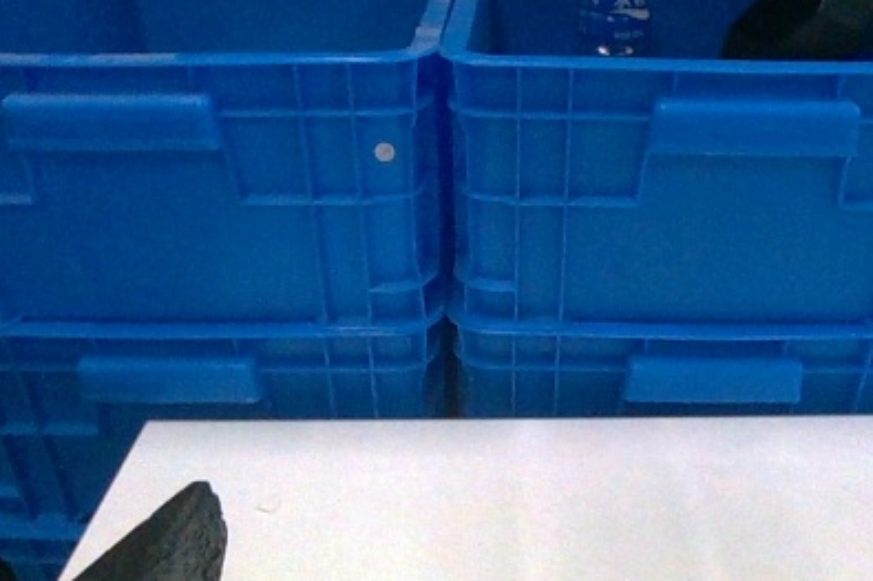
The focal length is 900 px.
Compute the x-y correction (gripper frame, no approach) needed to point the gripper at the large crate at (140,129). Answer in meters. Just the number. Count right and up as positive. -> -0.194, -0.075
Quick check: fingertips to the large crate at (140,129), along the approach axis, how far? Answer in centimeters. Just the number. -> 35.1
